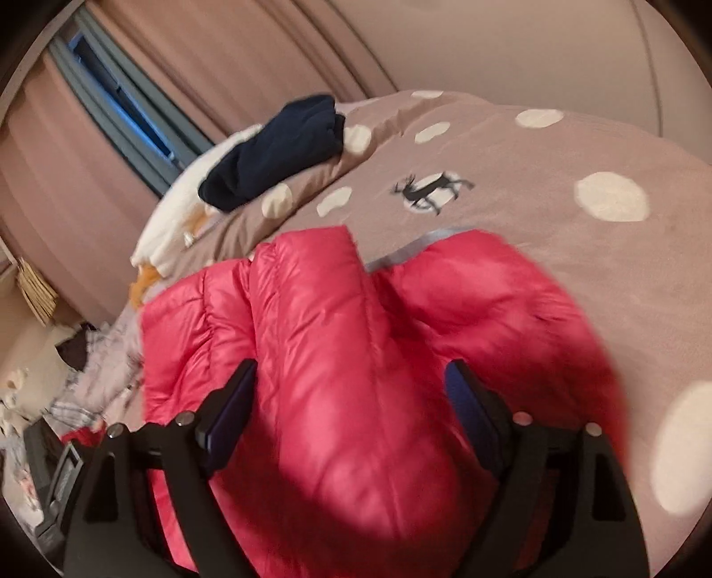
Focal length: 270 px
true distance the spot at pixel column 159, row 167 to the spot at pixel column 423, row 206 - 132cm.
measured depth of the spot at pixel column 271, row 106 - 100cm.
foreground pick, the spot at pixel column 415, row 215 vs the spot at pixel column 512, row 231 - The spot at pixel column 512, row 231.
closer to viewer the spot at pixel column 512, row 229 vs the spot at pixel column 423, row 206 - The spot at pixel column 512, row 229.
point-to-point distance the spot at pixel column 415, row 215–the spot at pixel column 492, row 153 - 12cm.
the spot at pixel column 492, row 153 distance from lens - 25cm.
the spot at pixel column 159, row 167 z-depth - 95cm.
